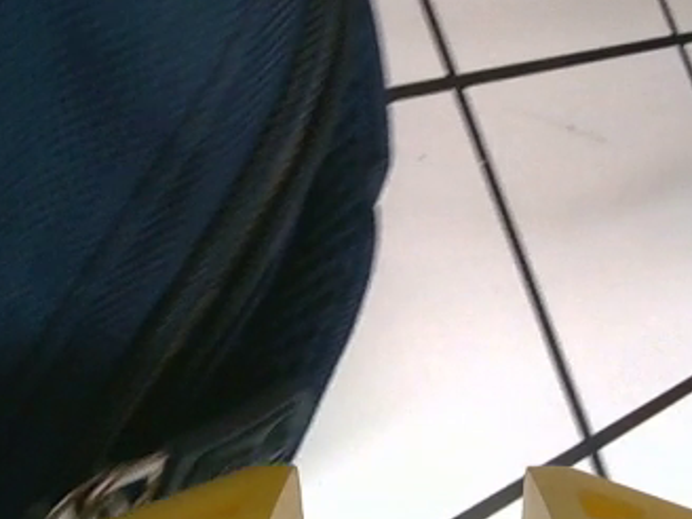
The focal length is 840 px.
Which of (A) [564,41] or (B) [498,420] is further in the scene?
(A) [564,41]

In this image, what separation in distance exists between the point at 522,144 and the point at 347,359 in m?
0.081

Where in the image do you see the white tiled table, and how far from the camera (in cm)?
[638,218], 23.8 cm

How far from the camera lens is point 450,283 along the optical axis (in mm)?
203

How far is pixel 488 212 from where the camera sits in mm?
213

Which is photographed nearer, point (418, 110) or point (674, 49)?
point (418, 110)

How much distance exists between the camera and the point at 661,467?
0.726ft

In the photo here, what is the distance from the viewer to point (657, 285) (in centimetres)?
23.6

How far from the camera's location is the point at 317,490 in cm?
17.5

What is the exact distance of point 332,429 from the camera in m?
0.179

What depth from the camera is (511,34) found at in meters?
0.231

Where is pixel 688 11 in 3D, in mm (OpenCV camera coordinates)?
(118, -85, 274)

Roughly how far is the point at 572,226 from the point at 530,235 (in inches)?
0.62

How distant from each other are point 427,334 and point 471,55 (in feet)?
0.257

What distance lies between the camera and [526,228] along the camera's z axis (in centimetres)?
21.7

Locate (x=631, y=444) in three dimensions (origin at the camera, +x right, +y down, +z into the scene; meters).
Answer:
(0.075, 0.049, 0.219)

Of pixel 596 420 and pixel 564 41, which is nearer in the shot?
pixel 596 420

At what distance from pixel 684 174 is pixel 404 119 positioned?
4.06 inches
